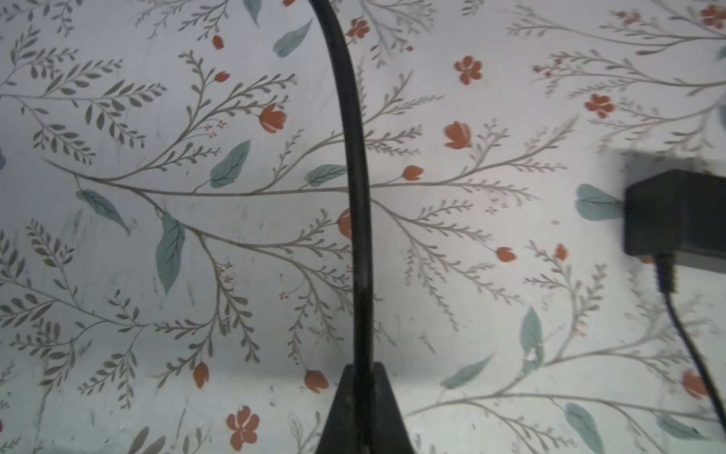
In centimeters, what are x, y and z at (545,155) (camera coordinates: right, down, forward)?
(9.9, -3.6, 14.5)

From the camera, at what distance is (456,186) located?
144 millimetres

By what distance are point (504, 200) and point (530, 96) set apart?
0.200 feet

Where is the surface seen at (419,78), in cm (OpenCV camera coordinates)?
(3.3, -8.2, 15.7)

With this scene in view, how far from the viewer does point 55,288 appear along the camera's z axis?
143 millimetres

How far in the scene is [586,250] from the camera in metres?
0.14

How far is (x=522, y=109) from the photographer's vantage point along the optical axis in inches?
5.93

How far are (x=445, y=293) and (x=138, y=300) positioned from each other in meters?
0.16

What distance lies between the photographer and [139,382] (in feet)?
0.43

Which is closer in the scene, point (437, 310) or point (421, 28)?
point (437, 310)

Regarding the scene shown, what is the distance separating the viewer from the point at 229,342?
0.13m

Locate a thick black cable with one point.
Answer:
(355, 174)

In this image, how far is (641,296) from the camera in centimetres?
13.1

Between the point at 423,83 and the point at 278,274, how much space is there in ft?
0.43

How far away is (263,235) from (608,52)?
22.0cm

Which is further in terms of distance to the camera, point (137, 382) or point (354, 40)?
point (354, 40)

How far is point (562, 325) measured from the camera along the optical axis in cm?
13.0
